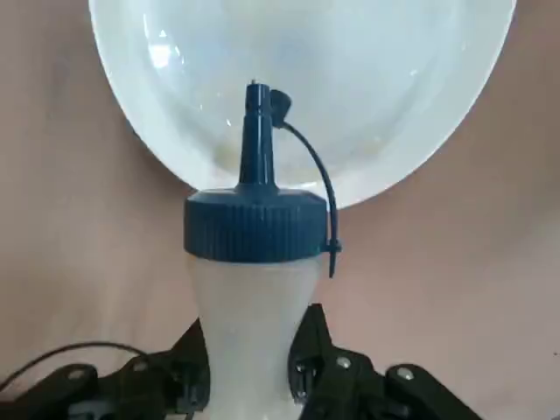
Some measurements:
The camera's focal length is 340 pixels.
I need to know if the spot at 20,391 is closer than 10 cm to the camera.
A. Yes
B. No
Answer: B
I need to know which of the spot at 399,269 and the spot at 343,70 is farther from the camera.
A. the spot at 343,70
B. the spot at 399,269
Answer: B
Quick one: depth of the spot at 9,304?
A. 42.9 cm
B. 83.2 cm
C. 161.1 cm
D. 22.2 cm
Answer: D
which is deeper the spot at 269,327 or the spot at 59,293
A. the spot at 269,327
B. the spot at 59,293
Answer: B
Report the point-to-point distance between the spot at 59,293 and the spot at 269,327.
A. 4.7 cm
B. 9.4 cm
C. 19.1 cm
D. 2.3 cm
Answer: C
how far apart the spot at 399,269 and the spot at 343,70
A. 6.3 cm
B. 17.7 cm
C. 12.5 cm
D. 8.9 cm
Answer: B
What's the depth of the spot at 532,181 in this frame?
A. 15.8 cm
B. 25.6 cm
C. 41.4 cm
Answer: B
